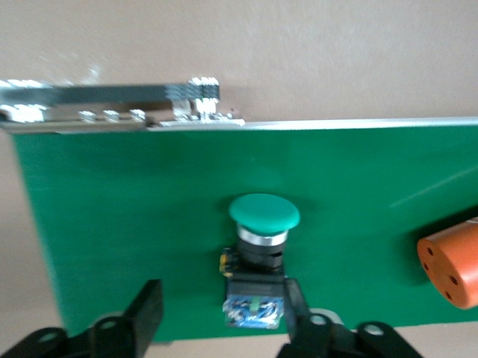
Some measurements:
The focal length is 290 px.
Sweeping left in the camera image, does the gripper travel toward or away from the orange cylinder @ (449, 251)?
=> Away from
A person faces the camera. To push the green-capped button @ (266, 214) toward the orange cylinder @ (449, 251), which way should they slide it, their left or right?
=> Left
